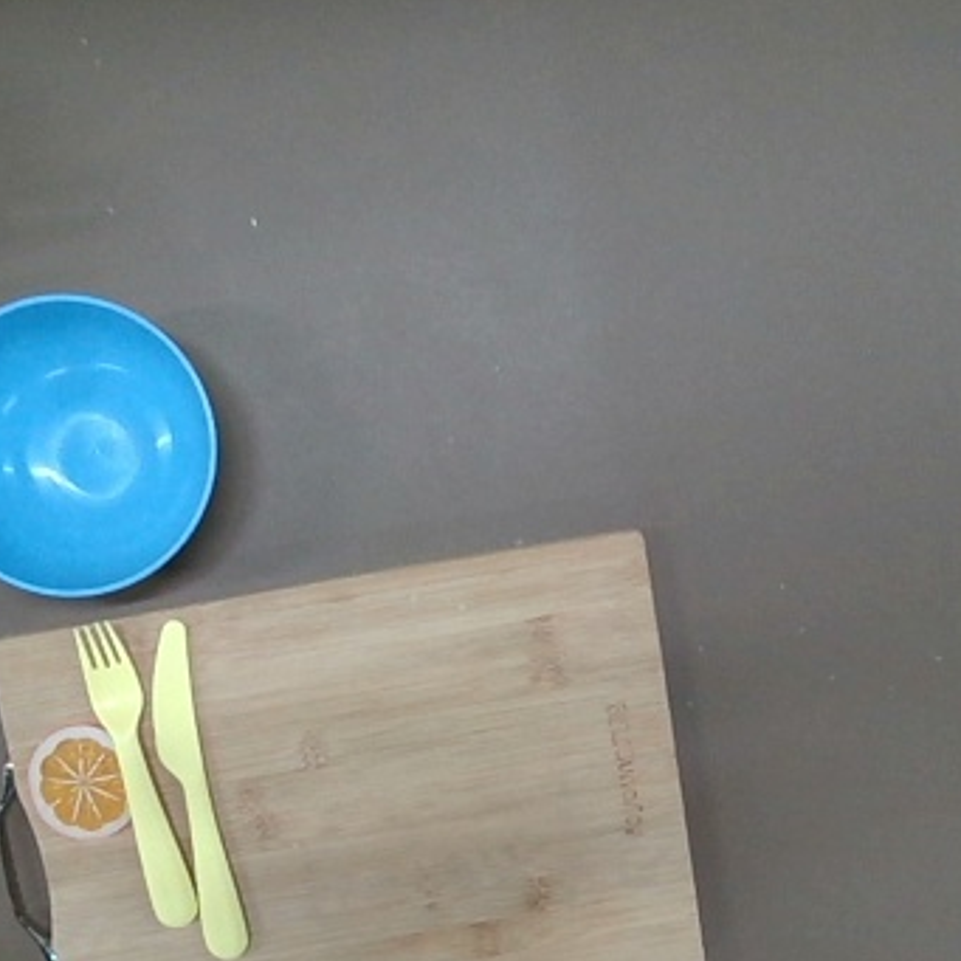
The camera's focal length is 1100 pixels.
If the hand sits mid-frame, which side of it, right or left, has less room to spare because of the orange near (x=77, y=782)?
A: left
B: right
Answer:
A
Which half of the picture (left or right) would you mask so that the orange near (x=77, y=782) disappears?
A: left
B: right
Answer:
A
